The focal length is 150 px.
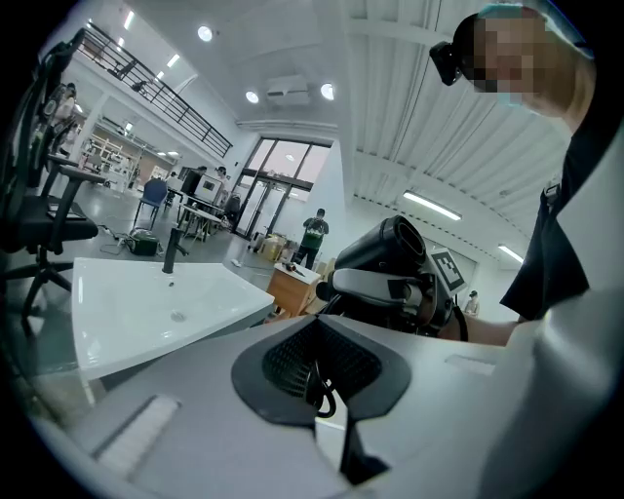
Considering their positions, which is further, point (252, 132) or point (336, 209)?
point (252, 132)

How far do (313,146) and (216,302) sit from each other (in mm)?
5681

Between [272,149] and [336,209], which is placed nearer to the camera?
[336,209]

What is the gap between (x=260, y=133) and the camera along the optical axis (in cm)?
486.4

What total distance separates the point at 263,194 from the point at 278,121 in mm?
2747

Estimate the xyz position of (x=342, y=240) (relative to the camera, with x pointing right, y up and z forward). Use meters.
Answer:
(0.766, 0.113, 3.938)

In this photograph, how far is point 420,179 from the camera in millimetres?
1928

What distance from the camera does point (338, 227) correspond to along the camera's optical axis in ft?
13.094

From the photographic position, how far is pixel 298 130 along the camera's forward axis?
14.681 ft

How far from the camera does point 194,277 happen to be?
53.0 centimetres

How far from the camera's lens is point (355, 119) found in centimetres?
148.0

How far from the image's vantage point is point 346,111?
4.394 feet

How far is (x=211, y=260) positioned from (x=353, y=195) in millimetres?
3648

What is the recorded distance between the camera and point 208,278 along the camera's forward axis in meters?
0.586

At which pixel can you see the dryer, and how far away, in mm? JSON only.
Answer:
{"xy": [390, 252], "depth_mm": 150}

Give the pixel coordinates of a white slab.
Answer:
(117, 313)

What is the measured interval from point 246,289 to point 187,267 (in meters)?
0.299

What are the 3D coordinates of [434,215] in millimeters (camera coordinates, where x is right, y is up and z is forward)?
(2863, 682, 2919)

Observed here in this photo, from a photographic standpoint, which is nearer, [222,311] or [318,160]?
[222,311]
